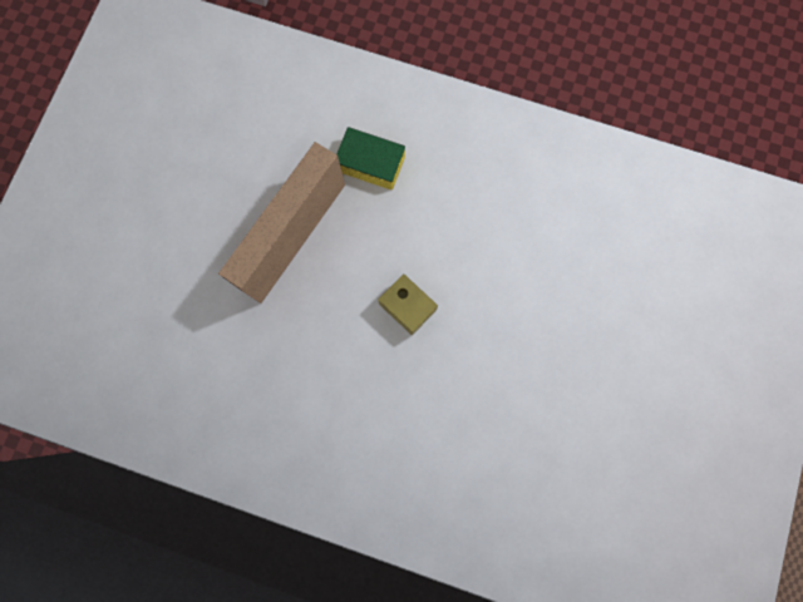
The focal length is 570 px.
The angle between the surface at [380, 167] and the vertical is 90°.
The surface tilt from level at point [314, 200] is 89°.
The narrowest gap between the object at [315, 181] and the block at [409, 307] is 6.1 inches.
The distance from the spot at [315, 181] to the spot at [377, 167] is 4.9 inches.
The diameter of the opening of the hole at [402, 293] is 0.7 inches.
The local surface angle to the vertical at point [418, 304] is 90°.
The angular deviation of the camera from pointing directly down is 11°.
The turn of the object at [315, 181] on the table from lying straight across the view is 57°.
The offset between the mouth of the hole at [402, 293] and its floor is 1.0 inches.
